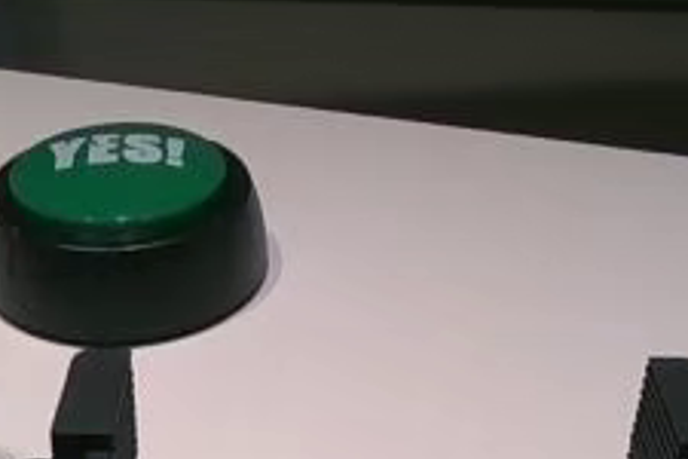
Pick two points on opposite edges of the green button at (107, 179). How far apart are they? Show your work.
True size: about 6.3 cm
Opposite edges: (10, 179), (224, 179)
Apparent size = 224 - 10 = 214 px
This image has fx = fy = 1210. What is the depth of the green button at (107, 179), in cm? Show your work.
Distance = focal length * true size / apparent size = 1210 * 6.3 / 214 = 35.6 cm
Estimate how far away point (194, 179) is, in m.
0.351
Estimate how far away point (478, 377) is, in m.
0.337
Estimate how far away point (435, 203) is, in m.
0.421
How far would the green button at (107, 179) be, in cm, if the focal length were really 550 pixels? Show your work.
Distance = focal length * true size / apparent size = 550 * 6.3 / 214 = 16.2 cm
